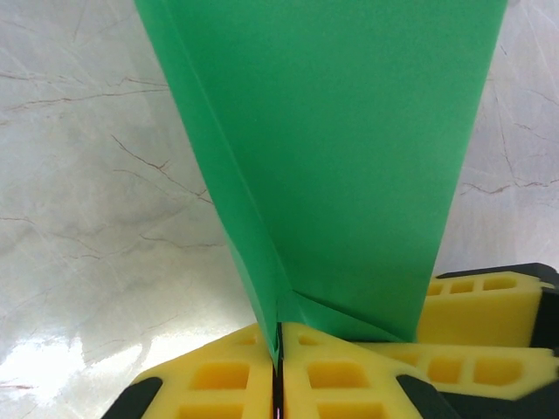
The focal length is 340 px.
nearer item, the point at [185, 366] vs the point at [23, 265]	the point at [185, 366]
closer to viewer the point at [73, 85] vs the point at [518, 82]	the point at [73, 85]
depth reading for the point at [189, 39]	10.1cm
